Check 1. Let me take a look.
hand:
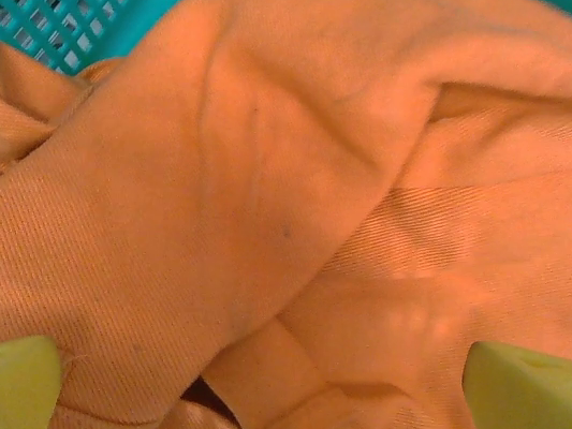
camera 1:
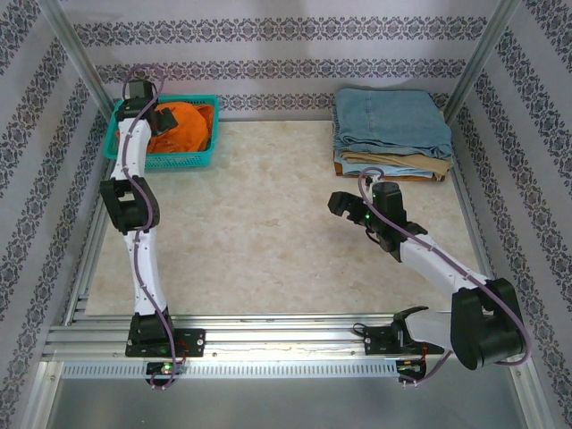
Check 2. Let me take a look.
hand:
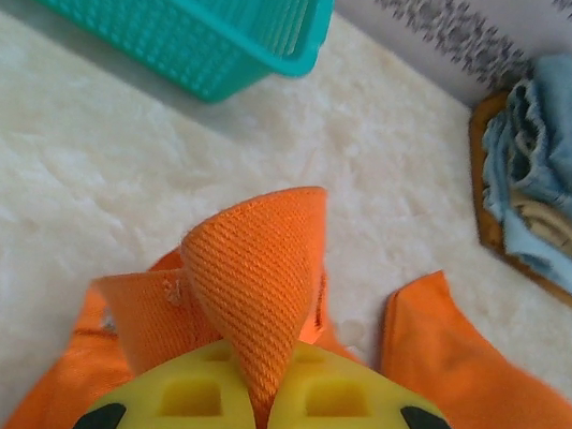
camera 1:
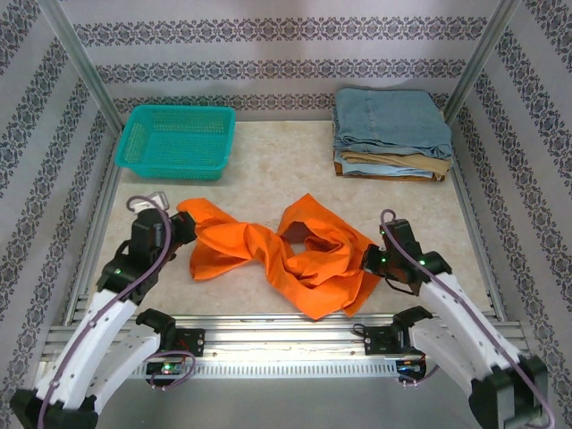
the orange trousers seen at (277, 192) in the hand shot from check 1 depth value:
0.142 m.
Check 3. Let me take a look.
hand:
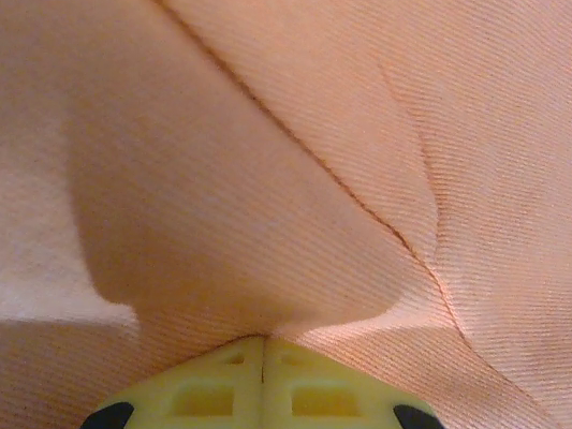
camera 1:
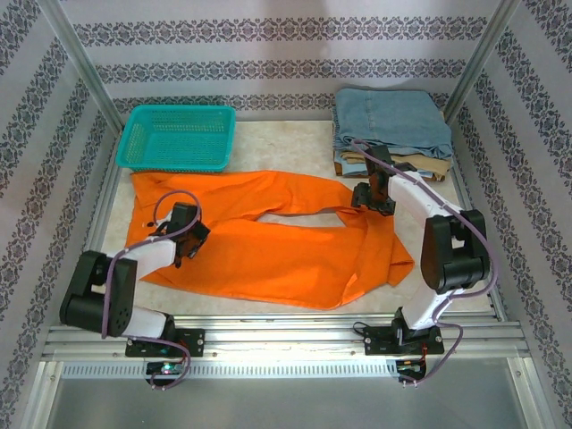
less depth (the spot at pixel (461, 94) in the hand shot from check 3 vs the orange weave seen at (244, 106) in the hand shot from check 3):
The orange weave seen at (244, 106) in the hand shot from check 3.
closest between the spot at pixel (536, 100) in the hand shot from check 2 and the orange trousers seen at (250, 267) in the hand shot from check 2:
The orange trousers seen at (250, 267) in the hand shot from check 2.
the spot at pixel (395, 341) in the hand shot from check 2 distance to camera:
0.382 m.
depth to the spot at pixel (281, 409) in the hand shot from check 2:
0.064 m.
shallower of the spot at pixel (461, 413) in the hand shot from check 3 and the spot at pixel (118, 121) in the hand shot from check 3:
The spot at pixel (118, 121) in the hand shot from check 3.
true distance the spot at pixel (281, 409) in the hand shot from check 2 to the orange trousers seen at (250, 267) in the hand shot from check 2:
0.024 m.
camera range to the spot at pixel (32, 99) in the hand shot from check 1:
0.155 m.
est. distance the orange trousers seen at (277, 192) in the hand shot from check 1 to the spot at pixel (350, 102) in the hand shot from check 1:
0.037 m.
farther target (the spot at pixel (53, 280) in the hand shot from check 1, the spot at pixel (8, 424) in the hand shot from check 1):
The spot at pixel (53, 280) in the hand shot from check 1.
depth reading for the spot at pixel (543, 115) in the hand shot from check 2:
0.552 m.
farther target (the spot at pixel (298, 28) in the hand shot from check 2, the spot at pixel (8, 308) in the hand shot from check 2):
The spot at pixel (298, 28) in the hand shot from check 2.
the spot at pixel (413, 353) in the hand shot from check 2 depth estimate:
0.369 m.
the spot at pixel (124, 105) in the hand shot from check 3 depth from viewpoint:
0.067 m.
